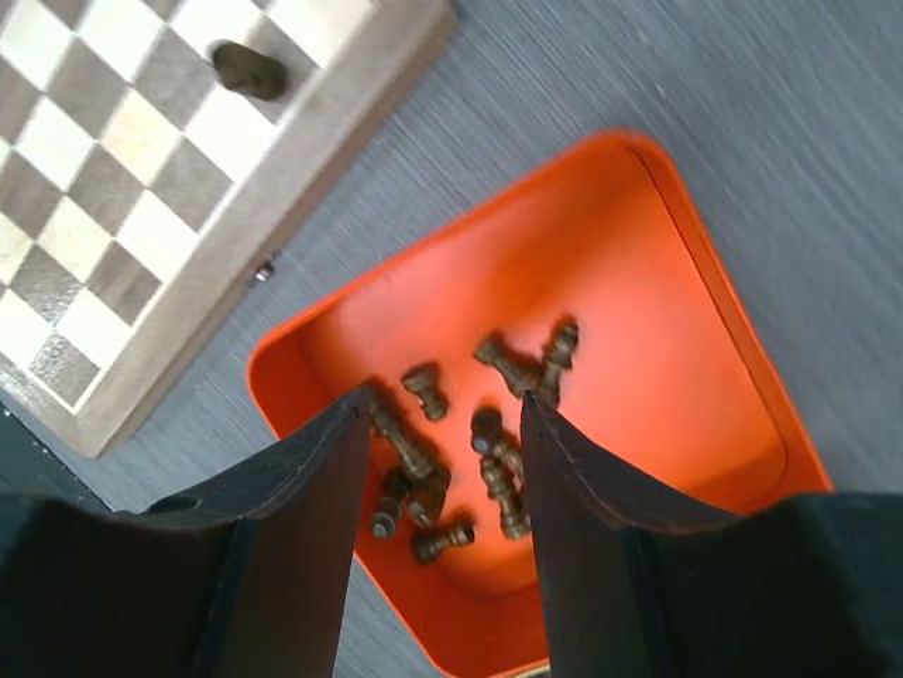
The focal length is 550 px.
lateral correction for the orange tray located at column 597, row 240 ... right by 6.5 cm
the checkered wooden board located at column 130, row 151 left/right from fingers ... left by 14.0 cm
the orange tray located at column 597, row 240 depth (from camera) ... 24.2 cm
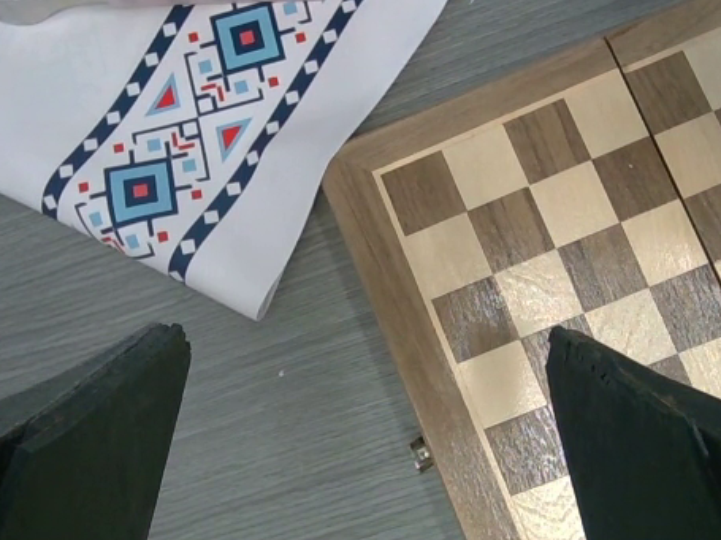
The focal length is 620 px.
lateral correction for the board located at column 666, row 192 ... right by 12.9 cm
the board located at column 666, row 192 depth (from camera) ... 26.9 cm
